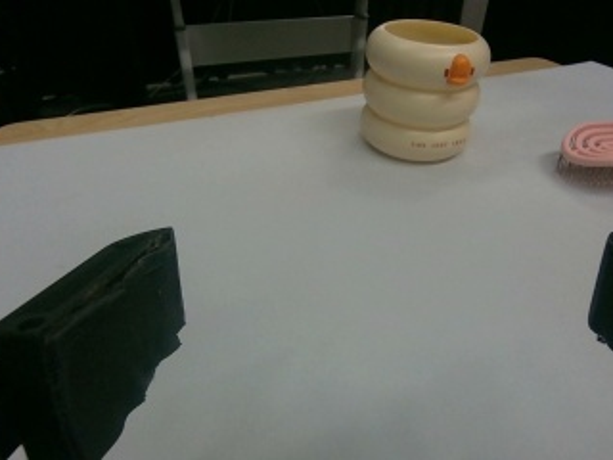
what depth is the spot at pixel (98, 355) at
I need it in millimeters. No need to be exact. Answer in a sentence. Answer: The depth of the spot at pixel (98, 355) is 65 mm.
Camera-to-spot at pixel (569, 257) range (millimeters)? No need to be exact. Answer in a sentence. Answer: The spot at pixel (569, 257) sits 267 mm from the camera.
how about the spot at pixel (351, 31), is it farther than 900 mm from the camera
Write 1 for yes and 0 for no. Answer: 1
